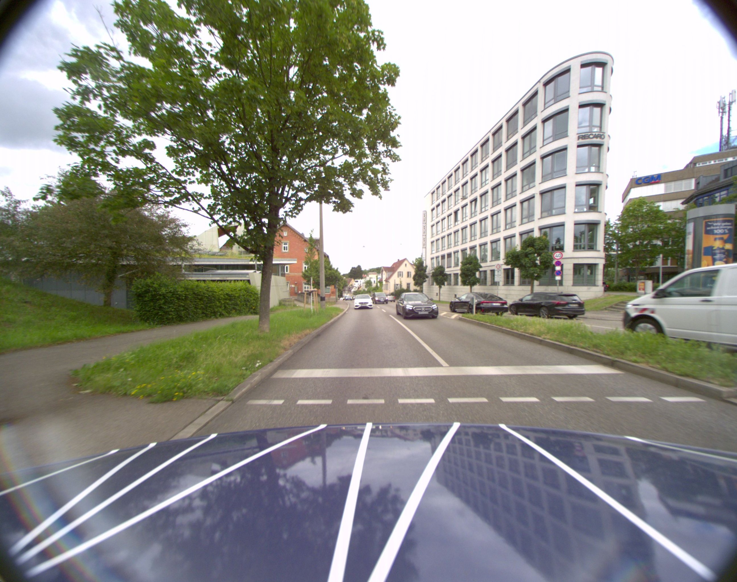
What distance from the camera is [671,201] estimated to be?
46.4 metres

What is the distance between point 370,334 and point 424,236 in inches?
2002

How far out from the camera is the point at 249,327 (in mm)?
9234

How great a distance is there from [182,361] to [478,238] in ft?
123

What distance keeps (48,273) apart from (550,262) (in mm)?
29439

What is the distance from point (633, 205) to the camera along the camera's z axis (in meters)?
41.6

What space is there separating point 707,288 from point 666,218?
1.73 ft

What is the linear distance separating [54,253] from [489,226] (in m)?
36.9

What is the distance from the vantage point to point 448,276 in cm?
4351

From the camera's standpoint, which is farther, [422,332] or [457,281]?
[457,281]

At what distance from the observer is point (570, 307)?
12.6 metres

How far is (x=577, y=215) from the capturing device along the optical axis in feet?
75.0

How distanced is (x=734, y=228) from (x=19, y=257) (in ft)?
54.0

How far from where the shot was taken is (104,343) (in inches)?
299

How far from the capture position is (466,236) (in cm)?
4011

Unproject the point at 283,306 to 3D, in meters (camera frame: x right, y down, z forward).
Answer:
(-8.36, 1.23, 25.12)

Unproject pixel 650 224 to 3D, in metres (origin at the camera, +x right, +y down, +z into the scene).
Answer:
(1.72, -0.42, 1.59)

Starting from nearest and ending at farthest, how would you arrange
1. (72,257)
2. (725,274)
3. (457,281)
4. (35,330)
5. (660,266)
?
(725,274) < (660,266) < (35,330) < (72,257) < (457,281)

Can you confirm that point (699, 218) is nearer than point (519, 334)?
Yes

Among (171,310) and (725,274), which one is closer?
(725,274)

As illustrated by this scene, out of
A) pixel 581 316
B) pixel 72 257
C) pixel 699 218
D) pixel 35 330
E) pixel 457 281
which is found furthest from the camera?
pixel 457 281

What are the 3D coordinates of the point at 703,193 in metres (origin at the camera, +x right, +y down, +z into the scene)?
(47.29, -14.25, 36.67)

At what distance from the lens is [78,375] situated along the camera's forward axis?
175 inches
